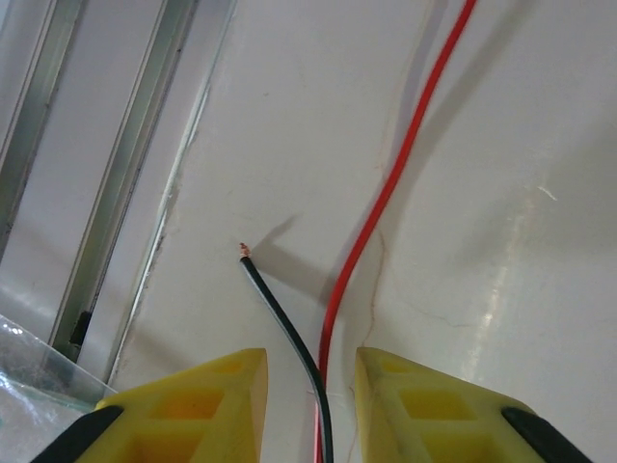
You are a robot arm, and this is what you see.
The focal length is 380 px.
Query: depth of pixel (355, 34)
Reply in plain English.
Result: It's 11.2 cm away.
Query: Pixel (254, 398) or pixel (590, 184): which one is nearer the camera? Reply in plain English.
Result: Pretty sure it's pixel (254, 398).
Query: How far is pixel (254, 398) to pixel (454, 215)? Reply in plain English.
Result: I get 7.7 cm.
